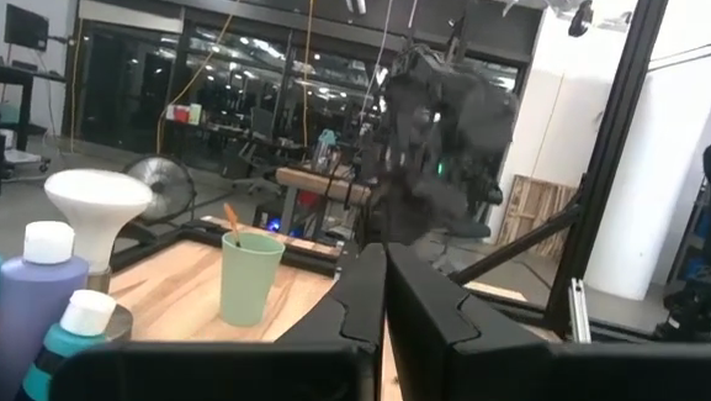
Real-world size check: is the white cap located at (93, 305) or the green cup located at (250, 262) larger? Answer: The green cup.
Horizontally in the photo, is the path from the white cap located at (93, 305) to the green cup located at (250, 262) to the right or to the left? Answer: Right.
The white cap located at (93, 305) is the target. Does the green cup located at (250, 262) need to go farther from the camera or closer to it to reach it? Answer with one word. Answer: Closer.
